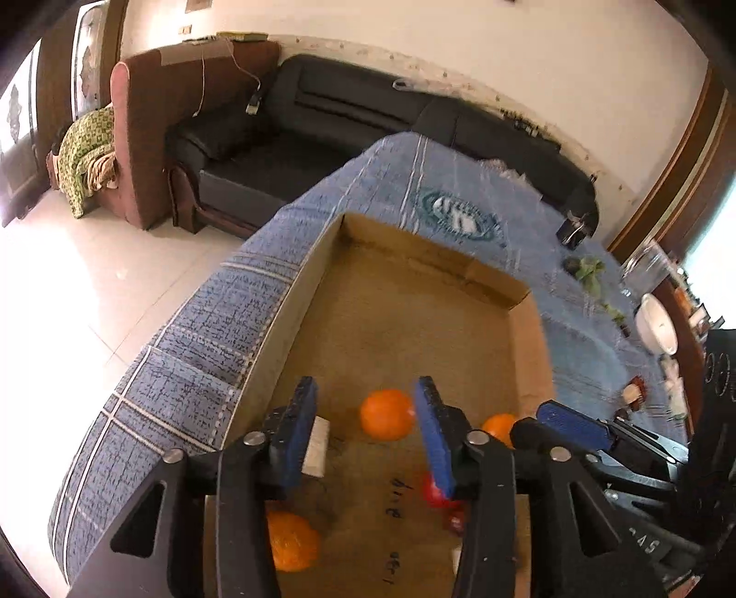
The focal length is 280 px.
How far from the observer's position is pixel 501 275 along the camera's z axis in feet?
0.835

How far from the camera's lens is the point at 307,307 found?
203mm

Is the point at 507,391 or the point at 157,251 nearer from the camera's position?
the point at 507,391

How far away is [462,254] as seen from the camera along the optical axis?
25.0cm

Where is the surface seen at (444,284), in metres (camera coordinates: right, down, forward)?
(0.075, -0.024, 0.268)

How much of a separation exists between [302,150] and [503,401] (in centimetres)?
133.3

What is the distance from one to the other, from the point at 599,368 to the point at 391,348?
306 millimetres

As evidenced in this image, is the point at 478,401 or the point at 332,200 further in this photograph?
the point at 332,200

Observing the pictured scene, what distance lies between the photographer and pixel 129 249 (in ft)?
3.394

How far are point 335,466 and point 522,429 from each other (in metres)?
0.106

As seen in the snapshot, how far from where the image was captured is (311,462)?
12.6 cm

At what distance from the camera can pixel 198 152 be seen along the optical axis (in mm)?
886

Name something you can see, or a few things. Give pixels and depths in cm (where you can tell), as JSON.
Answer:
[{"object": "white bowl", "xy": [658, 329]}, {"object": "floor", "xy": [69, 298]}, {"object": "orange", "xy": [386, 413], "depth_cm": 14.2}, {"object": "black sofa", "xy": [368, 119], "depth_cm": 111.4}, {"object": "brown armchair", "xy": [152, 137], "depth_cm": 78.7}, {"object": "shallow cardboard tray", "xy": [525, 349], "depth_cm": 23.5}]

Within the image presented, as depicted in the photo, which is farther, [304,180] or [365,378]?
[304,180]

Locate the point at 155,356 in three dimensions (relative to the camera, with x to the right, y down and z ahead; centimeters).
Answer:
(-14.0, 3.1, 14.7)

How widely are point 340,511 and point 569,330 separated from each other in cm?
33.5

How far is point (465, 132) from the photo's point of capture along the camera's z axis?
1052mm

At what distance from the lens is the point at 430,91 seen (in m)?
0.997
